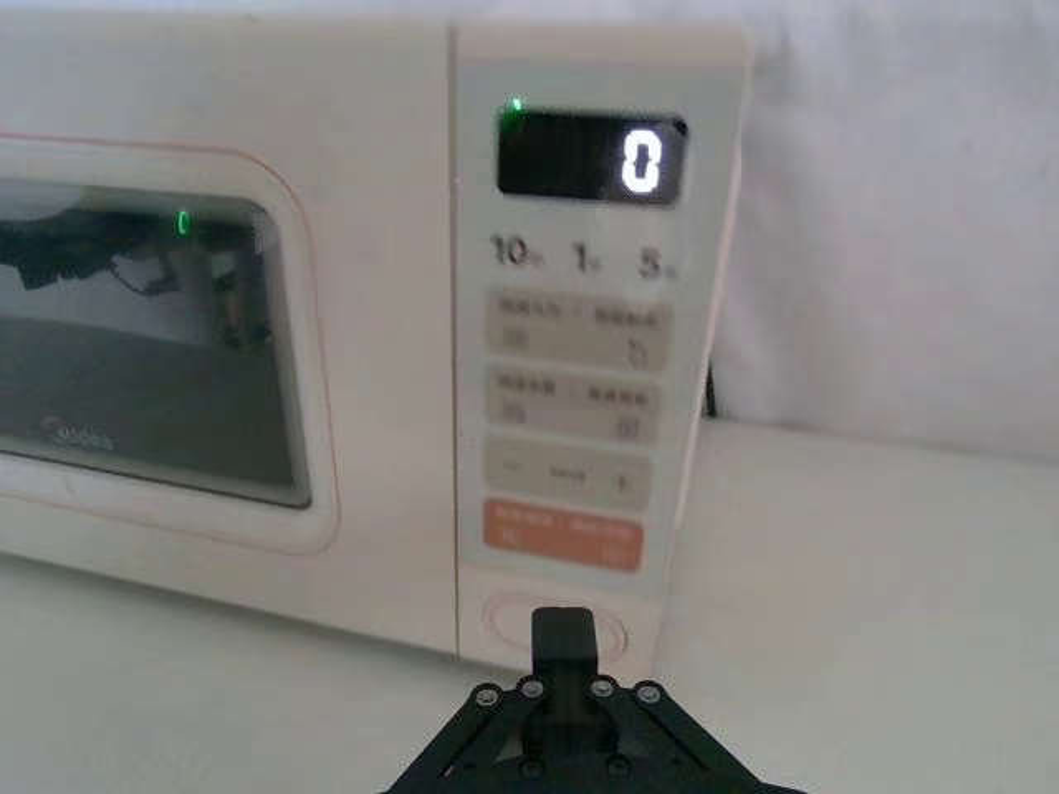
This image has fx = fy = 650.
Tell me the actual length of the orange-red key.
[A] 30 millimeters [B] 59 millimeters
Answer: B
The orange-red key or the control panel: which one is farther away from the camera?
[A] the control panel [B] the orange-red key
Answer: B
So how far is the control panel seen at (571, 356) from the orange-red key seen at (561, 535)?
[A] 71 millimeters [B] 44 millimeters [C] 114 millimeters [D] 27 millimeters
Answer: A
